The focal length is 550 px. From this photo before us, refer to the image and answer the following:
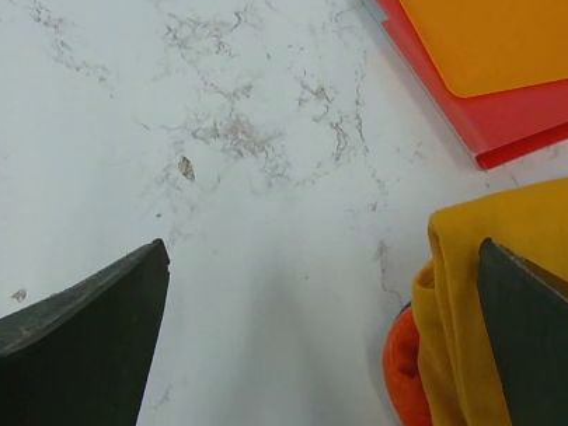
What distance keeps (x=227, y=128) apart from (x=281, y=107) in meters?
0.027

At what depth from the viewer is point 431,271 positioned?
0.168m

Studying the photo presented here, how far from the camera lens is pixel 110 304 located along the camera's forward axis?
0.376 ft

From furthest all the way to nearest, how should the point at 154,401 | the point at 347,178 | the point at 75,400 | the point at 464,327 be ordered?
the point at 347,178
the point at 154,401
the point at 464,327
the point at 75,400

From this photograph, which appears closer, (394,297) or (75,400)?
(75,400)

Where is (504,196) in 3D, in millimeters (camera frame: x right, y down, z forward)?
(61, -4, 147)

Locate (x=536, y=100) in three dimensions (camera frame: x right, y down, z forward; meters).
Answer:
(0.113, -0.050, 0.234)

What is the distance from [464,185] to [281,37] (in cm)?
12.2

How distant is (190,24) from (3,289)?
15.5cm

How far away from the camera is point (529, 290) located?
11.1 centimetres

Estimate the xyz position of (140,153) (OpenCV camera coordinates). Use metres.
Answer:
(-0.063, -0.027, 0.247)

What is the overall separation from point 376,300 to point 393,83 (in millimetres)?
112

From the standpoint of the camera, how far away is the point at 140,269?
132 mm

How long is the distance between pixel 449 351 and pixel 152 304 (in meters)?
0.077

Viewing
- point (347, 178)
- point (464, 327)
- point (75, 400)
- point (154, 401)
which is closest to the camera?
point (75, 400)

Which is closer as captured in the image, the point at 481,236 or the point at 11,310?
the point at 481,236

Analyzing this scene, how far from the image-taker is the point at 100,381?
111 millimetres

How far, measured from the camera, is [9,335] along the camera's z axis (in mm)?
91

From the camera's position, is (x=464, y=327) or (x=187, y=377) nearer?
(x=464, y=327)

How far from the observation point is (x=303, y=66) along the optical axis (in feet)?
0.889

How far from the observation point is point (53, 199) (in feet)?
0.778

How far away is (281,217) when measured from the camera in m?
0.230

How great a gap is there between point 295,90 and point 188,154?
6.0 cm
